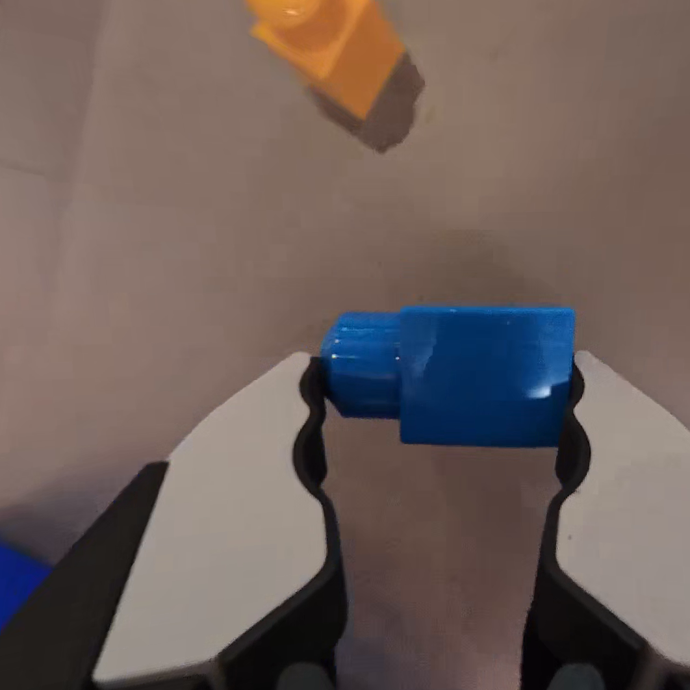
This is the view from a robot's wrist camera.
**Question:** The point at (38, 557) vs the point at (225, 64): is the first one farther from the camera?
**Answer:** Yes.

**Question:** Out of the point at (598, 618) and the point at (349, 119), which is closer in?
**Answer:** The point at (598, 618).

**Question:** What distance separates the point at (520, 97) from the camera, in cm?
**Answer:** Approximately 19.6cm.

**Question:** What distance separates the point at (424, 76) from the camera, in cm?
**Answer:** Approximately 21.1cm.

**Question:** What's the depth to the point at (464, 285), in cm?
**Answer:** Approximately 20.6cm.

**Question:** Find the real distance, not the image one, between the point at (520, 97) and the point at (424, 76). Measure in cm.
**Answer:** Approximately 3.9cm.

